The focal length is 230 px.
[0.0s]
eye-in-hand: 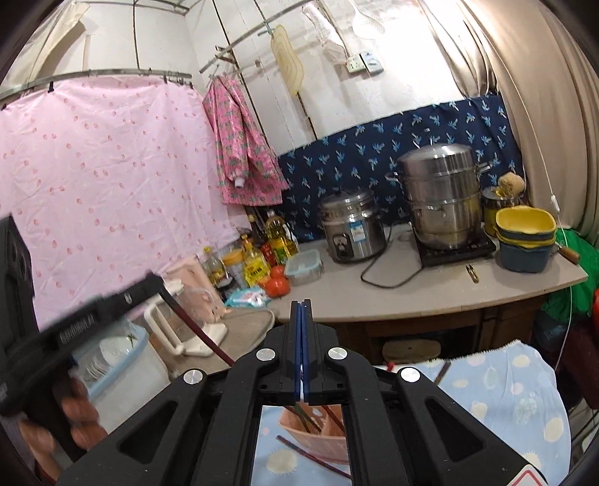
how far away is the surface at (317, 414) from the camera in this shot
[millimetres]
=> It's 310 mm away.
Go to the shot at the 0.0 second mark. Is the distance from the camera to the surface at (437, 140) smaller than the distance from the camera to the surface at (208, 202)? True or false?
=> True.
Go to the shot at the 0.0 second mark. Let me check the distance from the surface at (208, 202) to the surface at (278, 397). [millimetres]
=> About 1123 mm.
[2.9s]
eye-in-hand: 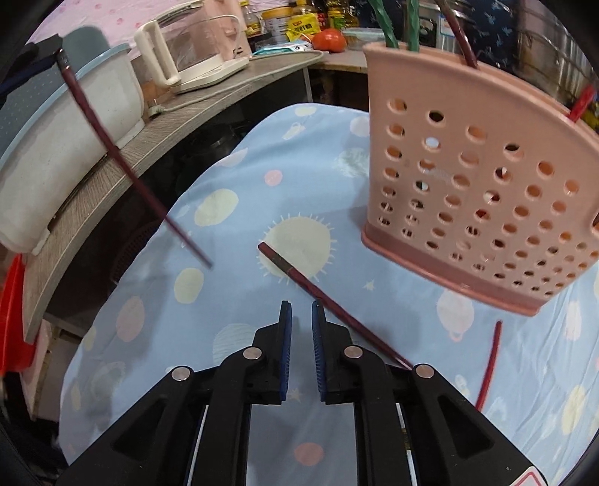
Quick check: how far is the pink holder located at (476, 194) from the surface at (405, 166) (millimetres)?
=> Around 40 mm, point to point.
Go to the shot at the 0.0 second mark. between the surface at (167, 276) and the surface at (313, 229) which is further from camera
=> I'd go with the surface at (313, 229).
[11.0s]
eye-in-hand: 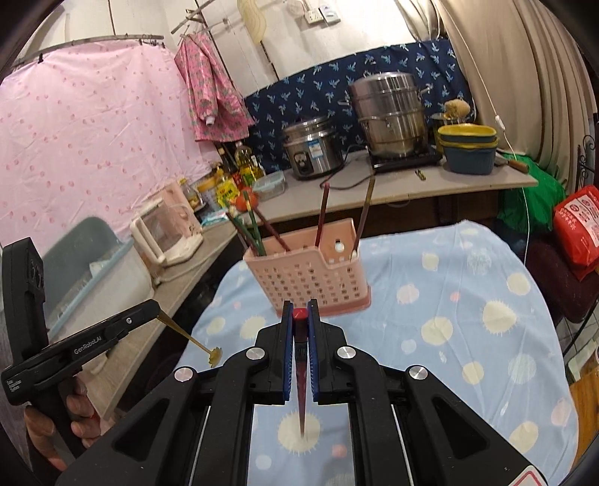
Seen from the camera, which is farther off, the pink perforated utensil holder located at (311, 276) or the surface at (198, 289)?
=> It would be the surface at (198, 289).
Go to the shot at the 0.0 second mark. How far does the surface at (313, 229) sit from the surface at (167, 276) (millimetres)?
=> 810 mm
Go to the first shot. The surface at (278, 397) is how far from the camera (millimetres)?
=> Roughly 66 mm from the viewpoint.
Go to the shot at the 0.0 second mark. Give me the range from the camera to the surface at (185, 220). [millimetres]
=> It's roughly 915 mm from the lens.
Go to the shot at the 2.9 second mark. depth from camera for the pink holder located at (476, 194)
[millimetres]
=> The camera is 89 mm from the pink holder located at (476, 194).
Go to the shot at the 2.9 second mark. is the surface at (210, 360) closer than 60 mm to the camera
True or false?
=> False.
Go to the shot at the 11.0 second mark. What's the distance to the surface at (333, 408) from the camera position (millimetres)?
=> Around 261 mm.
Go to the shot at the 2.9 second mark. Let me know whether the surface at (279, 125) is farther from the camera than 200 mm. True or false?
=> True.
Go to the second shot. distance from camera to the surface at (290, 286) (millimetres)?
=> Looks like 175 mm.
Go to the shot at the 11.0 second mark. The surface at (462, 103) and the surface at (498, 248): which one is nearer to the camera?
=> The surface at (498, 248) is closer.
